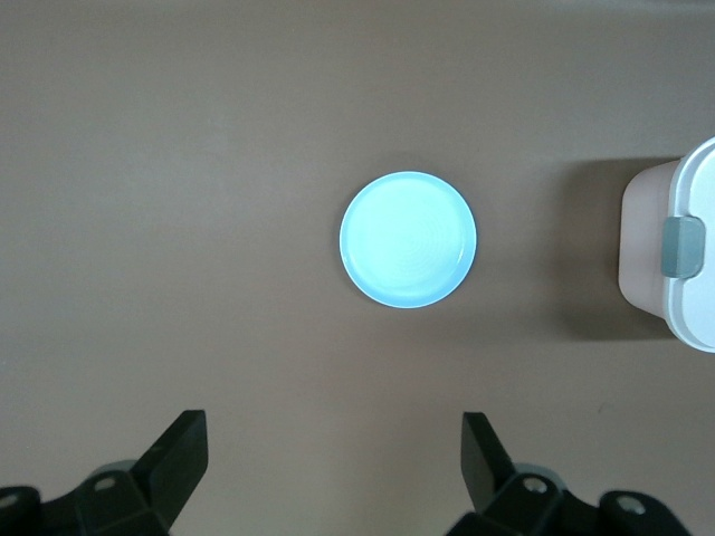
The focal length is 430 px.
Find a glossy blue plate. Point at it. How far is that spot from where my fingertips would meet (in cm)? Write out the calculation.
Where the fingertips would meet: pixel (333, 436), depth ≈ 16.4 cm
Glossy blue plate: pixel (407, 241), depth ≈ 60.3 cm
Forward = object depth − fingertip depth = 60.3 − 16.4 = 43.9 cm
Right of the fingertips ≈ 7.4 cm
Down from the fingertips ≈ -10.6 cm
Distance = √(forward² + right² + down²) = √(43.9² + 7.4² + (-10.6)²) = 45.8 cm
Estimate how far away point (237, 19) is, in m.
0.567
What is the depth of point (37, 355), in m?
0.622
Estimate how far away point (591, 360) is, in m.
0.630
